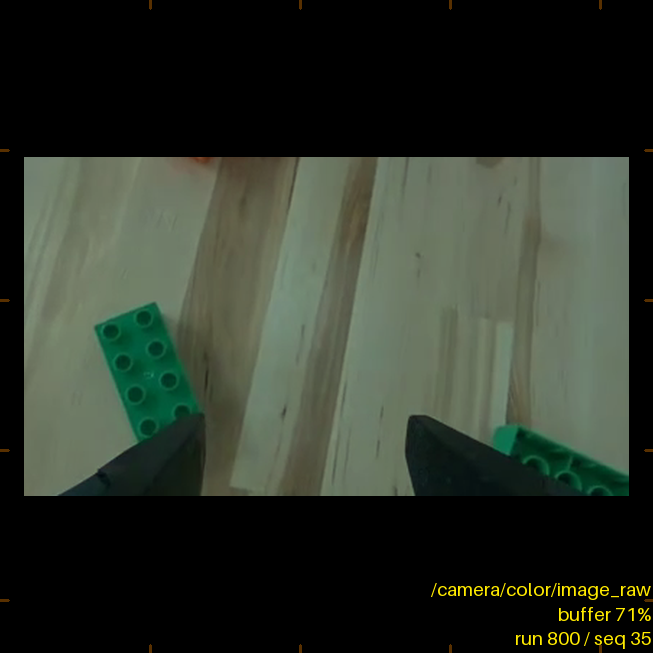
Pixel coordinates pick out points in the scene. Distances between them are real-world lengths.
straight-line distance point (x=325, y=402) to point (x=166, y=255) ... 4.5 inches
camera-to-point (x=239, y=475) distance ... 8.7 inches
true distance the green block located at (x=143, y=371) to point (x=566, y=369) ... 8.6 inches
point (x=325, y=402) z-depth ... 9.3 inches
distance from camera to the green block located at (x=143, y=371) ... 8.1 inches
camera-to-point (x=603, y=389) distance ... 10.3 inches
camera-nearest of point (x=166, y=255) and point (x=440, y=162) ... point (x=166, y=255)
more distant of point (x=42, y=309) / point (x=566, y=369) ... point (x=566, y=369)
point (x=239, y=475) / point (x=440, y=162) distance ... 8.2 inches
